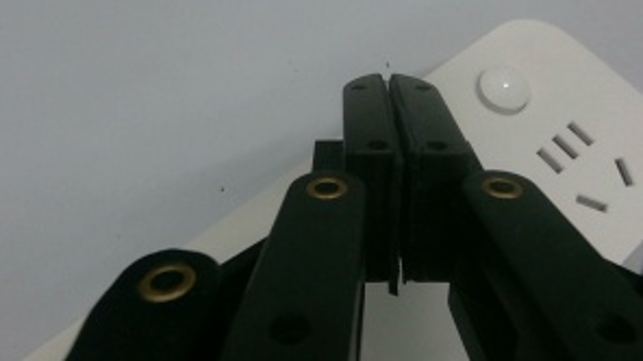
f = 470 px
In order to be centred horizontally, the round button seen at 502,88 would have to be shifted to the left.
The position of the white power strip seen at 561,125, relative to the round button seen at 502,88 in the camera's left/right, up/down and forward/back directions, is 15mm to the right, 10mm down and 2mm back.
